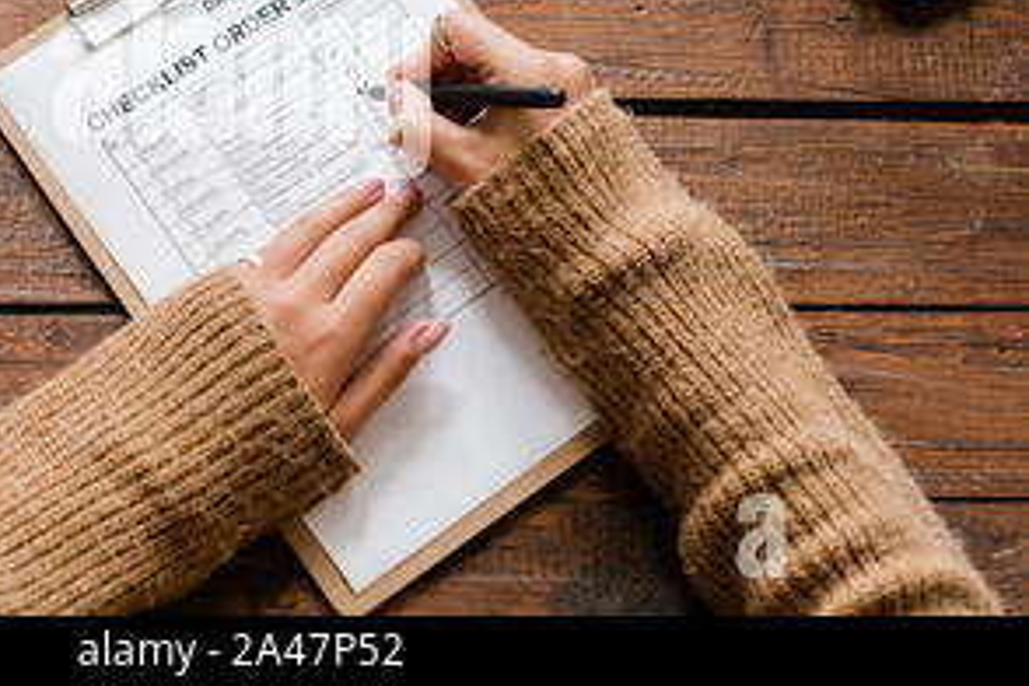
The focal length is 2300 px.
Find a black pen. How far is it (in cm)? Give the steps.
Position in the image: (481, 96)
Edges: (362, 89), (565, 99)
Apparent span = √((565 − 362)² + (99 − 89)²) = 203 px
True span ≈ 8.9 cm
Depth = focal length × true span ÷ apparent span = 2300 × 8.9 ÷ 203 = 100.8 cm
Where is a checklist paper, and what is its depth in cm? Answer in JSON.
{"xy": [274, 152], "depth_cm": 103.2}
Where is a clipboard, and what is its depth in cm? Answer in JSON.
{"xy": [134, 295], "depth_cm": 100.9}
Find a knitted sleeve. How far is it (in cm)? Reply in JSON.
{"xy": [89, 484], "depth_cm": 95.7}
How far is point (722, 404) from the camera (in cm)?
96.3
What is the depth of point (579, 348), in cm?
98.7
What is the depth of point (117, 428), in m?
0.966
